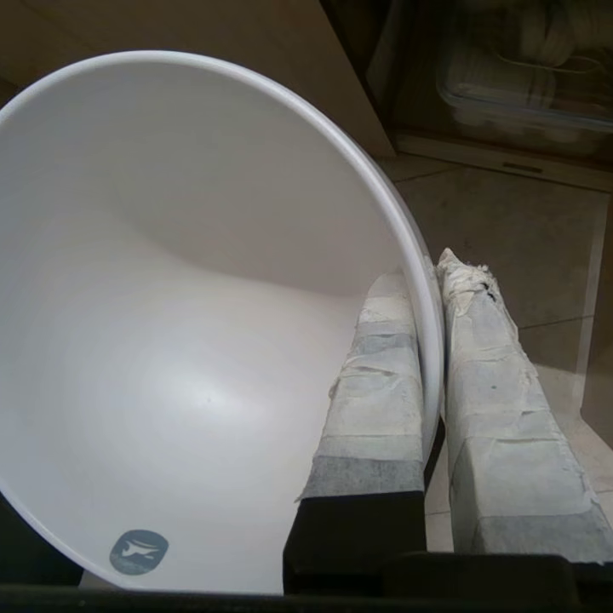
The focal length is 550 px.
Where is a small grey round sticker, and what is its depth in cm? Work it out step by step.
Pixel: (137, 554)
Endpoints: (123, 573), (152, 531)
Apparent size = √((152 − 123)² + (573 − 531)²) = 51 px
Physical size ≈ 1.2 cm
Depth = focal length × physical size ÷ apparent size = 550 × 1.2 ÷ 51 = 12.9 cm
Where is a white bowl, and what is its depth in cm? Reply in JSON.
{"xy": [174, 224], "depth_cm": 15.7}
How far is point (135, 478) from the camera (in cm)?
15.0
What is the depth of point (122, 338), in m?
0.161
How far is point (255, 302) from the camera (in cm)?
17.1
